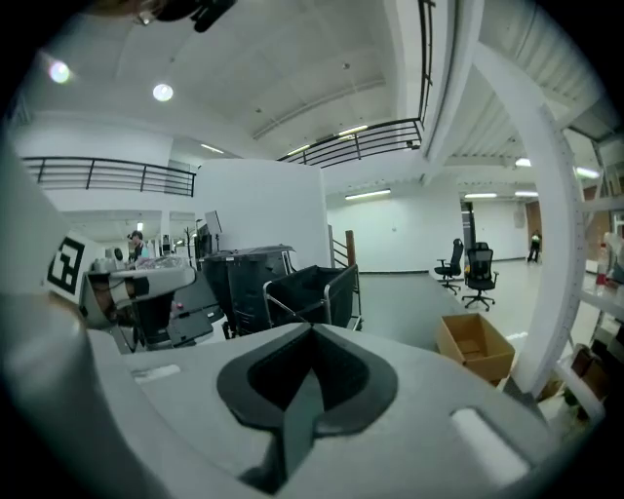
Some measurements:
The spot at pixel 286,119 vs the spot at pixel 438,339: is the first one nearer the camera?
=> no
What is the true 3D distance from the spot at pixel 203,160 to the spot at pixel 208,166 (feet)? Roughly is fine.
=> approx. 7 ft
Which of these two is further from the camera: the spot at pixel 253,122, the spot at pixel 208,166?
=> the spot at pixel 253,122
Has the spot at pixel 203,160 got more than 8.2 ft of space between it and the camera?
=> yes
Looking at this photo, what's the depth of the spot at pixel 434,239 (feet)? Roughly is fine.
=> approx. 11 ft
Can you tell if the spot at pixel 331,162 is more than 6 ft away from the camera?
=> yes
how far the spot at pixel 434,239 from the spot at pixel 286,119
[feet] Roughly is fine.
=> approx. 21 ft
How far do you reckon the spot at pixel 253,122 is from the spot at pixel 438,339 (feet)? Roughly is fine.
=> approx. 24 ft
